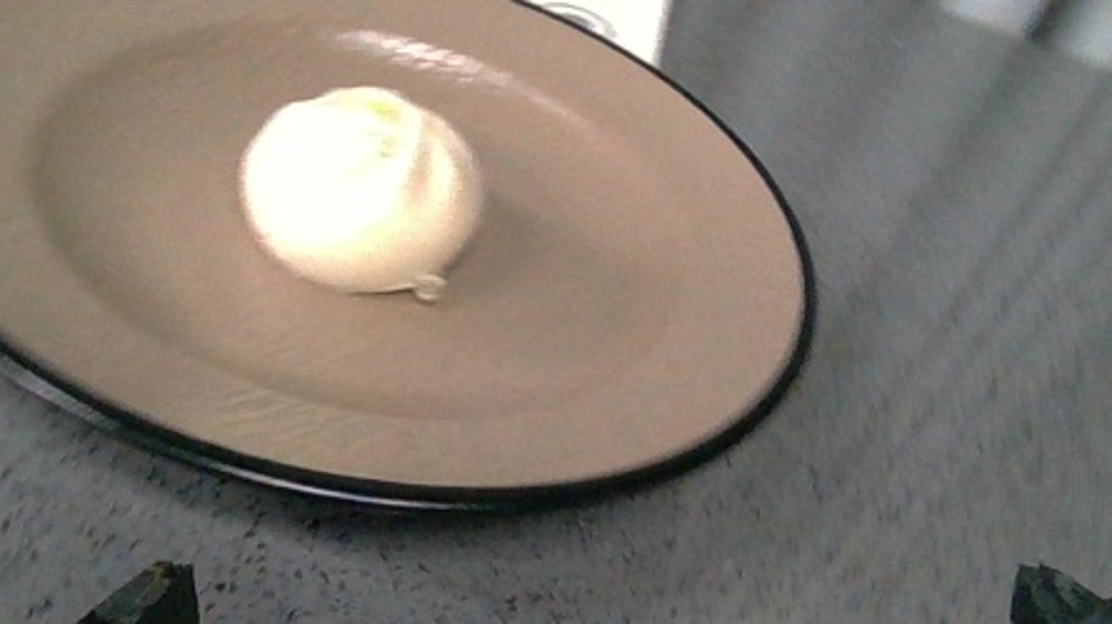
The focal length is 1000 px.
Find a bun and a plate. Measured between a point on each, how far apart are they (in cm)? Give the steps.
Bun: pixel (361, 190), depth: about 22.4 cm
Plate: pixel (81, 138), depth: about 24.1 cm
Difference across the image: about 7.3 cm
Depth difference = 24.1 - 22.4 = 1.7 cm
Total distance = sqrt(difference across the image^2 + depth difference^2) = sqrt(7.3^2 + 1.7^2) = 7.5 cm
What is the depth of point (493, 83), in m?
0.315
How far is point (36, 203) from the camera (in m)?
0.211
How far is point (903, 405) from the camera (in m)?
0.308
